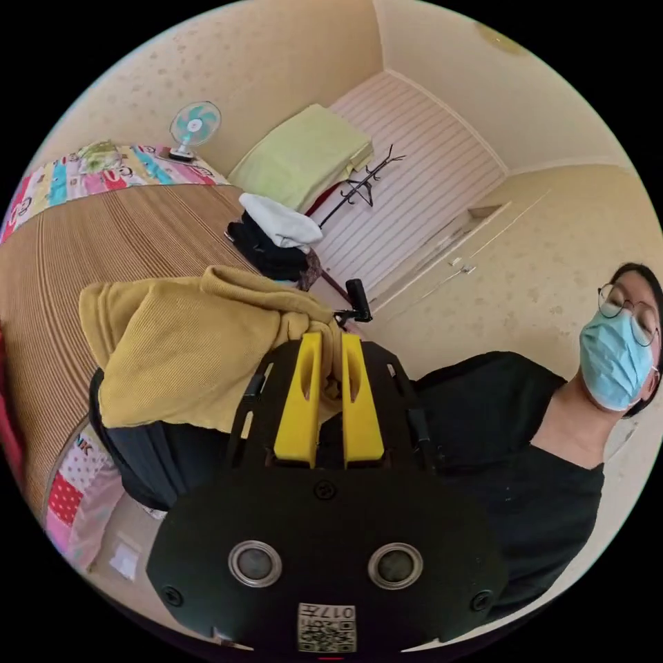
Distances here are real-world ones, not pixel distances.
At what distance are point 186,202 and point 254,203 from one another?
367 mm

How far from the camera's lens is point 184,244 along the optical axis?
0.51 m

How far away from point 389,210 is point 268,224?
6.676 ft

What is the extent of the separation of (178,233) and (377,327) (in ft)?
5.28

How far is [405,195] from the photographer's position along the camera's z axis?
190.7 centimetres

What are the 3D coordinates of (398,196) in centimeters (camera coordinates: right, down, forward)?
(78.0, -174.0, 192.5)

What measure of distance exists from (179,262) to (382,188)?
7.839 feet

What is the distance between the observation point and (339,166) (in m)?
1.59

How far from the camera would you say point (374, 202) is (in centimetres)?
201.3

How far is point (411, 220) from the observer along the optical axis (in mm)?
2079

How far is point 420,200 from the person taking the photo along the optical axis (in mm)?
1904

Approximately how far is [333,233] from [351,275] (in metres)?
0.64

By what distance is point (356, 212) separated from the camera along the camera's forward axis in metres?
2.12

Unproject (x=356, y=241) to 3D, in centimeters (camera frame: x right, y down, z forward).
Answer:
(27.6, -127.8, 235.5)

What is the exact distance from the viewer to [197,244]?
55.5cm

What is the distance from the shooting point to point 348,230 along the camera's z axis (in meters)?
2.28

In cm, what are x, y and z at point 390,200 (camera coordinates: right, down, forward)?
(68.2, -169.7, 197.5)

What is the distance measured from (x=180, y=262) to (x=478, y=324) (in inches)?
46.46
